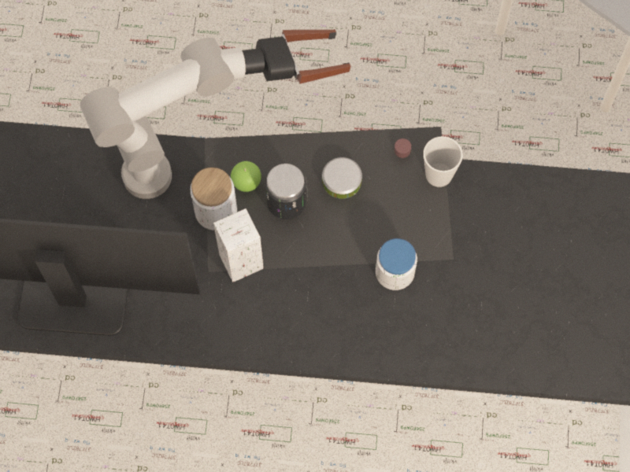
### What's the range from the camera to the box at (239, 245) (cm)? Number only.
283

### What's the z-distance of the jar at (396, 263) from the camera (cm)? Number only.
291

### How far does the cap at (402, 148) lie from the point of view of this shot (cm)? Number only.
308

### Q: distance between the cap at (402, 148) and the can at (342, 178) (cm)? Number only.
15

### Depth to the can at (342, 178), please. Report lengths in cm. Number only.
305

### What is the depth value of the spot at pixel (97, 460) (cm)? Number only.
372

